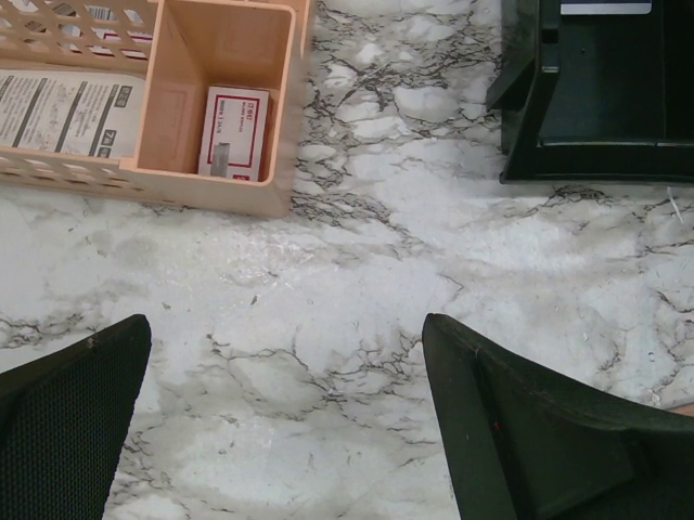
quick q: the point at (598, 231) under 13cm from the cam?
No

The point at (238, 497) — depth?
28.0cm

So is the point at (374, 405) further from the camera than 40cm, would you say?
No

Work out how far the point at (158, 488) is from the camera's viewpoint.
27.8cm

Distance between the point at (130, 121) and the point at (598, 231) please
29.3cm

From the camera, how far is the point at (637, 243)?
30.0cm

How far is the point at (12, 114) away from the point at (374, 405)?
28.2cm

